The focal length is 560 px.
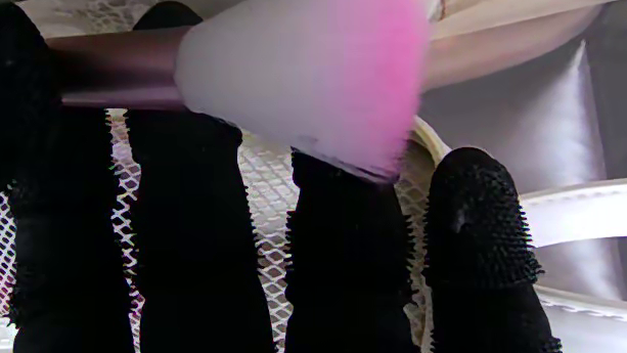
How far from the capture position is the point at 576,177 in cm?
41.6

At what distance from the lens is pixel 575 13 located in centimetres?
41.7

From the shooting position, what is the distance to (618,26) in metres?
0.406

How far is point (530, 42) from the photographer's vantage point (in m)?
0.428

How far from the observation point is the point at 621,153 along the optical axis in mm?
405

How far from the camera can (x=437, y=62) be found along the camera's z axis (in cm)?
45.5

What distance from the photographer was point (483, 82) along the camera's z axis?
44.1 centimetres
